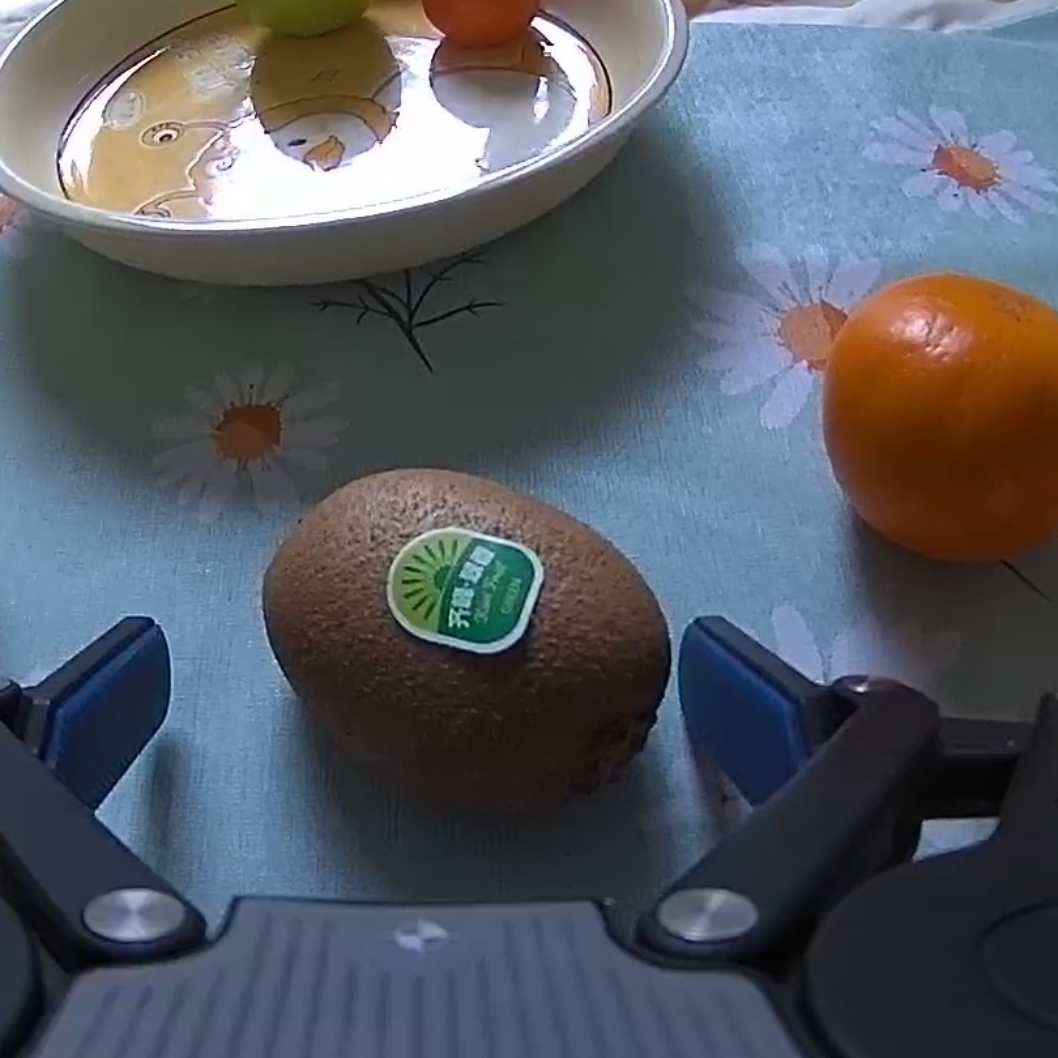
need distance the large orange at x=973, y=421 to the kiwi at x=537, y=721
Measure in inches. 3.5 inches
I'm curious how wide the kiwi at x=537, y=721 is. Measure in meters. 0.054 meters
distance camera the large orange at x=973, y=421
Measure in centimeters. 14.1 centimeters
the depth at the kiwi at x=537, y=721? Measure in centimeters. 11.2 centimeters
